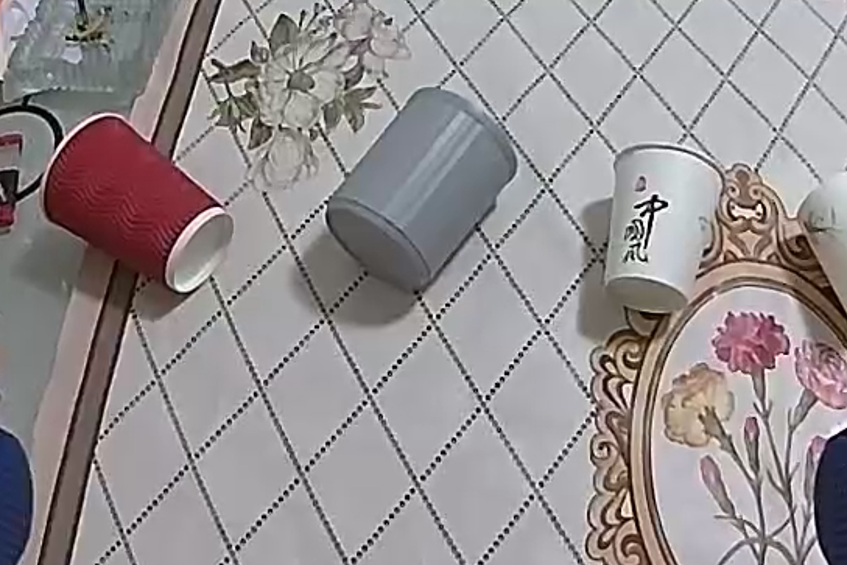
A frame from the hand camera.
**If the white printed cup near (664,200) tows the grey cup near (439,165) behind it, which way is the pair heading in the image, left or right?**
Right.

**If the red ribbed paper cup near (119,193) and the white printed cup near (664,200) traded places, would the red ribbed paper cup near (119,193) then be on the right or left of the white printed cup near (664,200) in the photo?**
Right.

